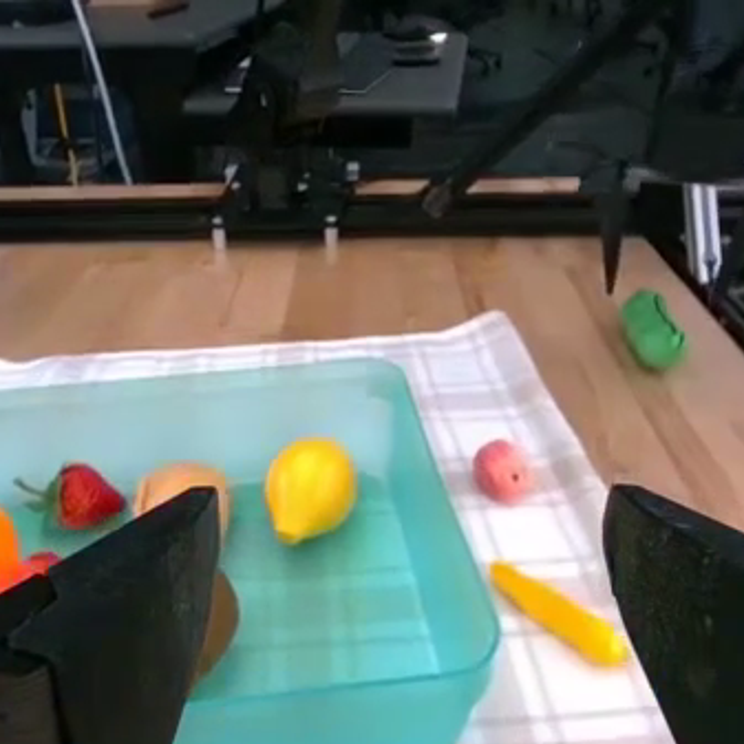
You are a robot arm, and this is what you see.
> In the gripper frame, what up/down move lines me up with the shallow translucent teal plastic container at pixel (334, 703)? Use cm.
down 9.9
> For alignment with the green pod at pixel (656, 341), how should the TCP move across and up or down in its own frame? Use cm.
right 19.9; down 6.5
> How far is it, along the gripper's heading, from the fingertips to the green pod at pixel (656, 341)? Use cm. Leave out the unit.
36.1
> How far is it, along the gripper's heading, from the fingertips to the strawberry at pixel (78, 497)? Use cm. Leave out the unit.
21.1
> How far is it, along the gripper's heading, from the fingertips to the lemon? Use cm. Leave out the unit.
20.7
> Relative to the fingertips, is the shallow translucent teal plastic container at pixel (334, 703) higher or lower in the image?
lower
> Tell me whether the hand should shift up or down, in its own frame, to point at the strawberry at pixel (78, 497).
down
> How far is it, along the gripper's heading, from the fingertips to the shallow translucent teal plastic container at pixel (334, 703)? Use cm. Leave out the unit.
7.1
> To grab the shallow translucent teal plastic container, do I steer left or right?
left
